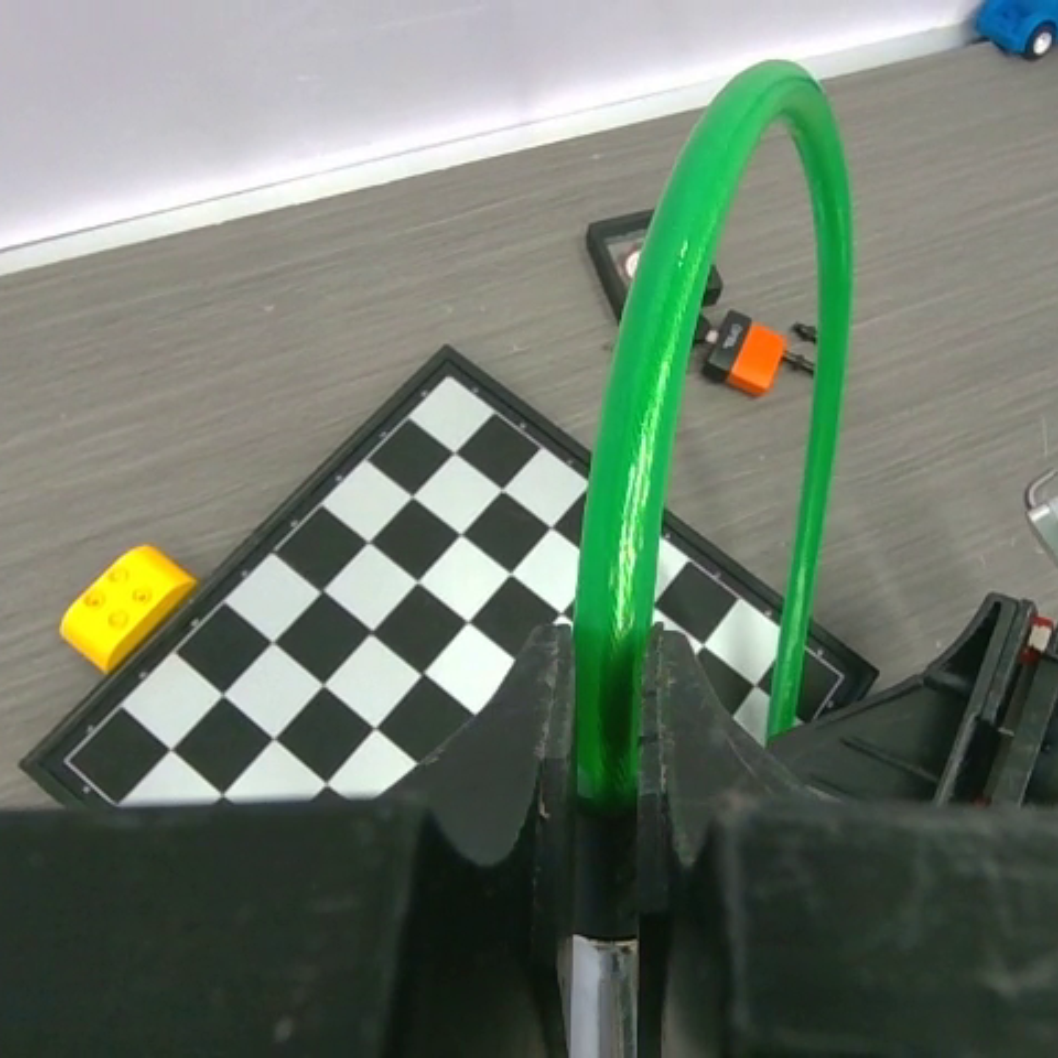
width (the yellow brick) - 0.04 m
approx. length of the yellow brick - 0.06 m
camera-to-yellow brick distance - 0.48 m
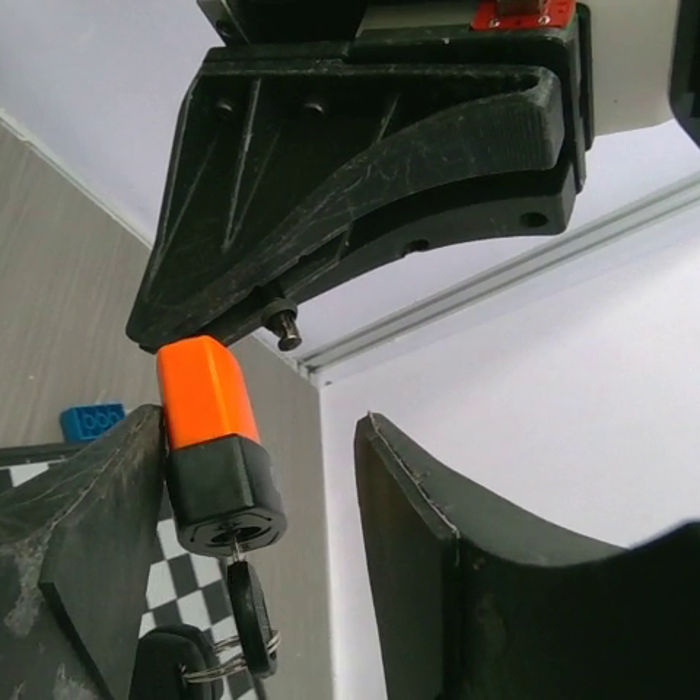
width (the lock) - 0.02 m
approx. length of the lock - 0.05 m
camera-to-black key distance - 0.13 m
